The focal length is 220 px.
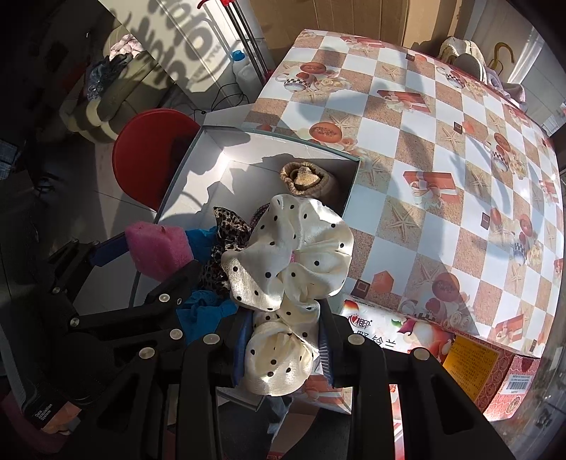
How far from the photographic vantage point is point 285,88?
13.34 inches

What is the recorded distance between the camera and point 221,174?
1.084 feet

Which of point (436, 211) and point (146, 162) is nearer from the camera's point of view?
point (436, 211)

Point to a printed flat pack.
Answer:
(389, 326)

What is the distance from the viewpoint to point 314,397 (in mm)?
256

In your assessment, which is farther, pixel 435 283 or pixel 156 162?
pixel 156 162

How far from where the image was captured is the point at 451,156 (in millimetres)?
266

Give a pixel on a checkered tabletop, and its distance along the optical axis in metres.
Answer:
[442,149], 0.270 metres

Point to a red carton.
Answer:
[495, 375]

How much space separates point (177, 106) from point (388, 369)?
1614 millimetres

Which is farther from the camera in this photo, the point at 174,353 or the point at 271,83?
the point at 271,83

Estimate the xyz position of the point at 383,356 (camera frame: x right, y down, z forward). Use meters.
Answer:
(0.036, 0.042, 0.066)

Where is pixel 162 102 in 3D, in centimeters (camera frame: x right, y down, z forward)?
(-85.5, -97.3, 111.5)

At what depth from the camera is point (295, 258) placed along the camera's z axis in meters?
0.111

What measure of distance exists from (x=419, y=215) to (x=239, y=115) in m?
0.781

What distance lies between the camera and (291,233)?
4.17 inches

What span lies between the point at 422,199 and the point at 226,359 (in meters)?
0.317

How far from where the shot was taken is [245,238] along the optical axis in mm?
273

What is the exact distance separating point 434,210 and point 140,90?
1.372 m

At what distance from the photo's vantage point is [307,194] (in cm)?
23.4
